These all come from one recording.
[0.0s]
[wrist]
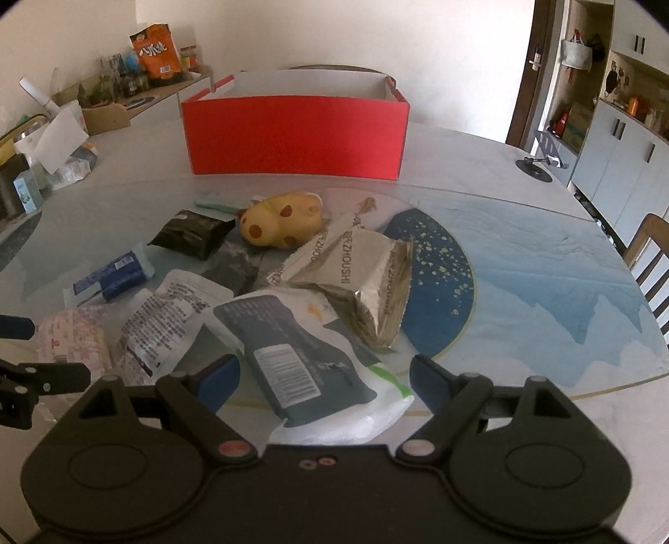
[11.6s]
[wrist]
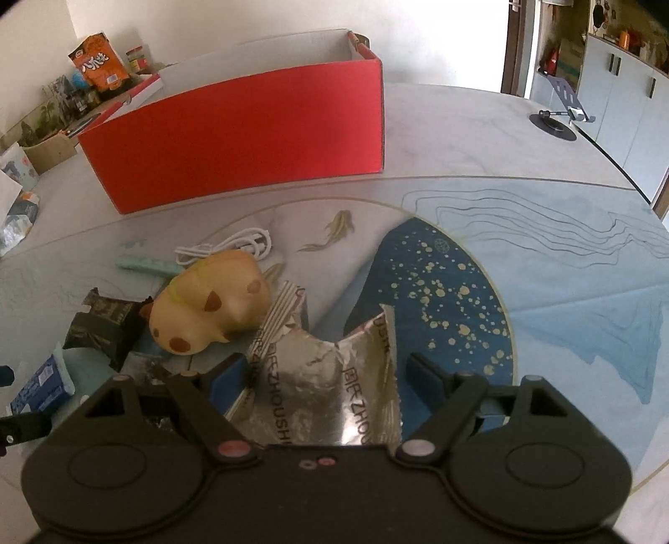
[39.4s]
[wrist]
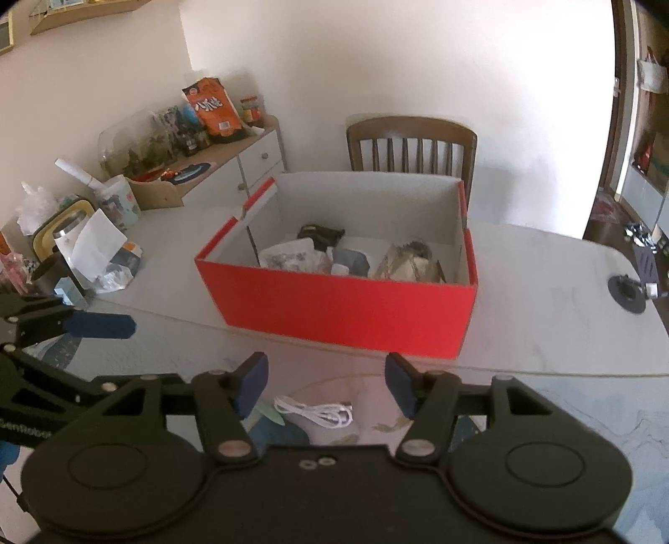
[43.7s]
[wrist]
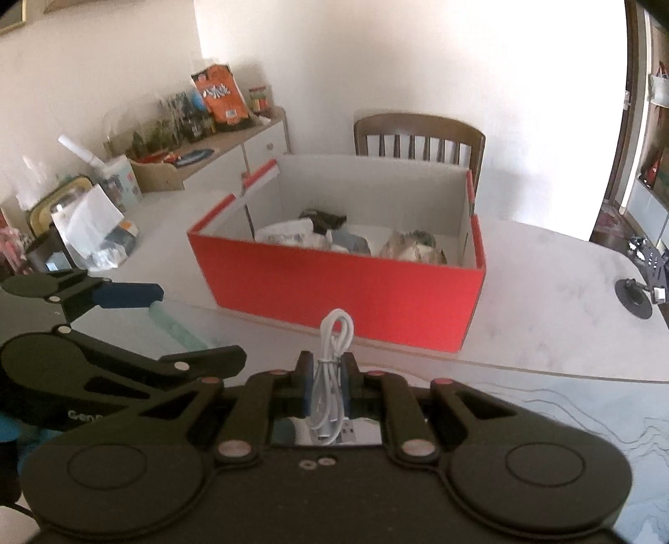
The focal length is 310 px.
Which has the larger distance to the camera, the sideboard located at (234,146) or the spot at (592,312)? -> the sideboard located at (234,146)
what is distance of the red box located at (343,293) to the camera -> 26.4 cm
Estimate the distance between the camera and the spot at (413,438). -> 6.0 cm
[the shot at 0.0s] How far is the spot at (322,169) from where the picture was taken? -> 37.0 cm
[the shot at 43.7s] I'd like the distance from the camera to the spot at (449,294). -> 22.9 cm
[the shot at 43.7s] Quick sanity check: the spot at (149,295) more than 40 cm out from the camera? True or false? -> false
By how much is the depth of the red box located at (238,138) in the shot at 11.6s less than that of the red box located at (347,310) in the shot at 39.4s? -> 5.9 cm
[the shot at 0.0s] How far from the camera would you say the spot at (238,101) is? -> 30.0 cm
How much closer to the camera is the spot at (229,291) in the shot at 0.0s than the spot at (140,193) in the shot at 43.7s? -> 44.8 cm
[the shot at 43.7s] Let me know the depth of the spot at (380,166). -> 38.0 cm
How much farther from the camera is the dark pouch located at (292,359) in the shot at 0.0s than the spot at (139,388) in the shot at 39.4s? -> 6.1 cm
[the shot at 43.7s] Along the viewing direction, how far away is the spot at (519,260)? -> 36.7 cm
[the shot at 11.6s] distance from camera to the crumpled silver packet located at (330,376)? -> 11.5 cm
